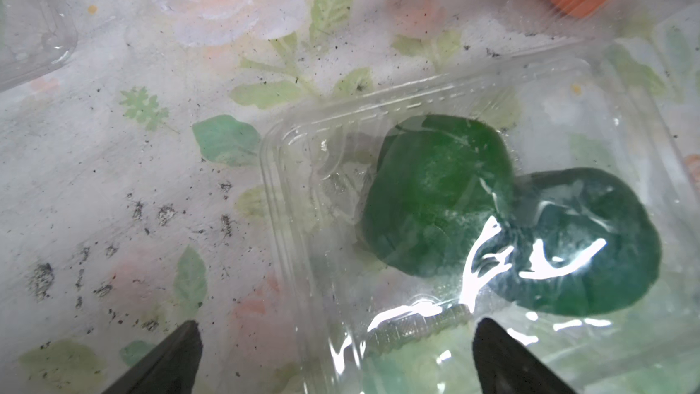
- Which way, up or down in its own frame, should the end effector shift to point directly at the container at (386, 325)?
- down
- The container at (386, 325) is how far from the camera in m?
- 0.154 m
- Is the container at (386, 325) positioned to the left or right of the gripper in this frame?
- right
